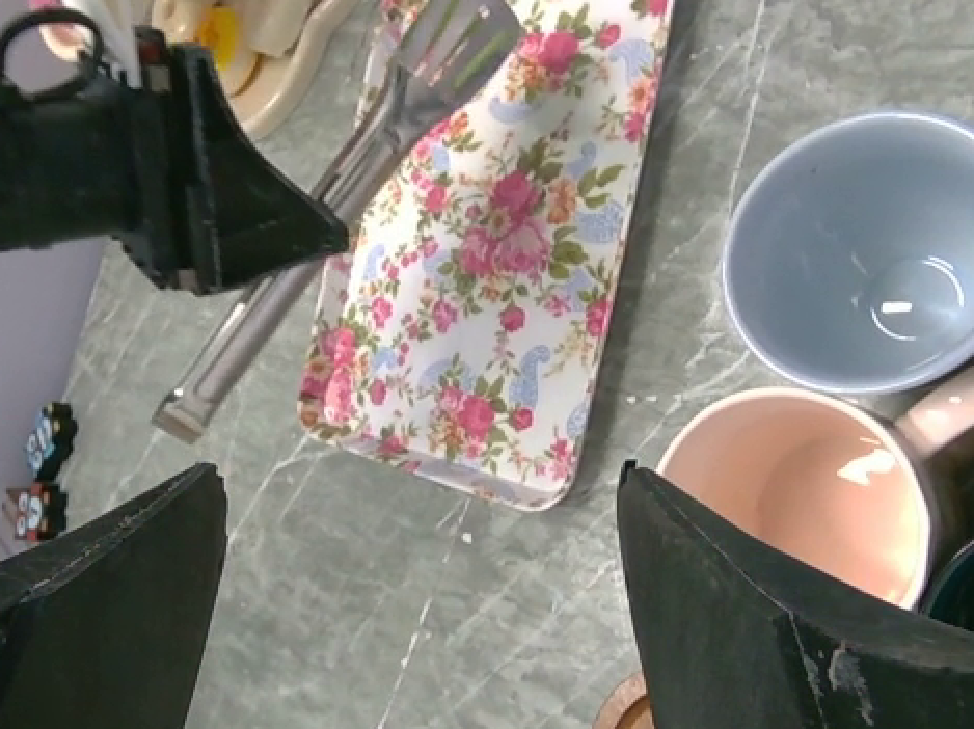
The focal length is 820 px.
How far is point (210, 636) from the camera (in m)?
0.59
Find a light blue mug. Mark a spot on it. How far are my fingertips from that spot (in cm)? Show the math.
Where the fingertips would meet: pixel (420, 483), depth: about 14.9 cm
Light blue mug: pixel (883, 241), depth: about 28.7 cm
Forward = object depth - fingertip depth = 28.7 - 14.9 = 13.8 cm
Right of the fingertips: about 15.9 cm
Down from the fingertips: about -6.8 cm
Distance = sqrt(forward^2 + right^2 + down^2) = sqrt(13.8^2 + 15.9^2 + (-6.8)^2) = 22.1 cm
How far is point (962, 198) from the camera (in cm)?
25.4
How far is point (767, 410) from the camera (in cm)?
26.7
